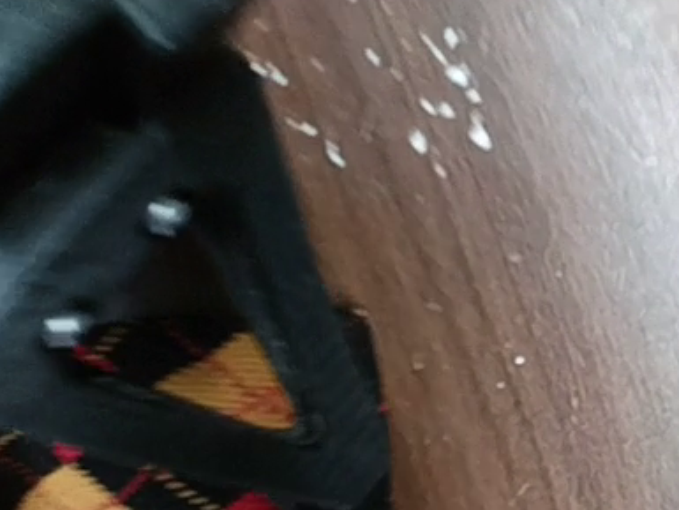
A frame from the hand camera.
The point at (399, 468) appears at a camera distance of 12.4 cm.
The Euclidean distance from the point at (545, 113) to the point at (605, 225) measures 2.6 cm.
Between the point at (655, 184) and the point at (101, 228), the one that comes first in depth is the point at (101, 228).
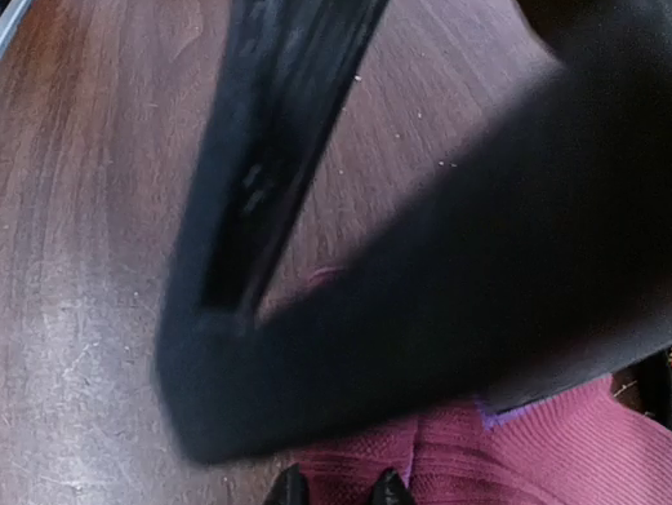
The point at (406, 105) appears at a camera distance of 18.4 cm.
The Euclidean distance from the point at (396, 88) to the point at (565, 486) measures 17.3 cm.
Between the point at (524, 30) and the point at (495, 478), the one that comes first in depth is the point at (495, 478).
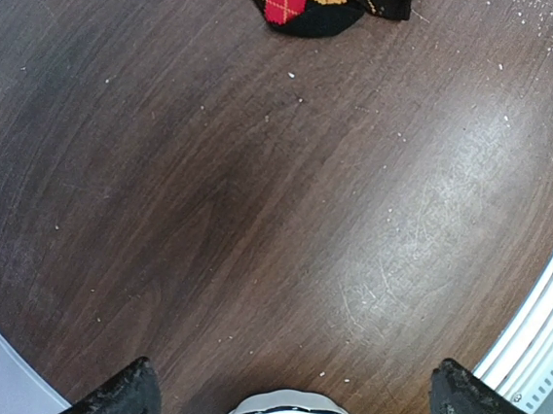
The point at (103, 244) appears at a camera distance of 23.9 cm.
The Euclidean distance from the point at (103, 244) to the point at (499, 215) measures 33.1 cm.
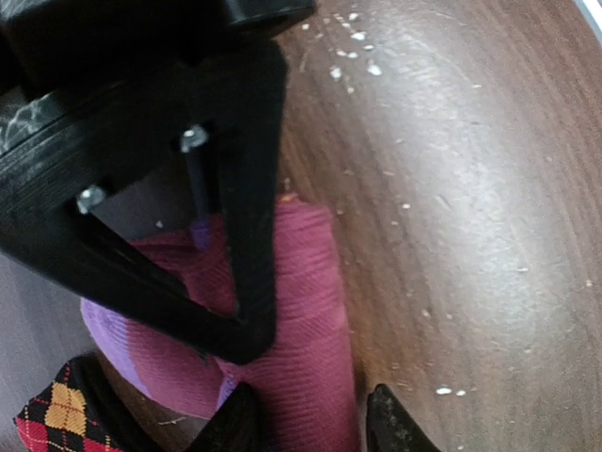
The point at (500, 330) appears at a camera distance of 9.5 cm.
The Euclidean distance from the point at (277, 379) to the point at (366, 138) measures 7.8 cm.
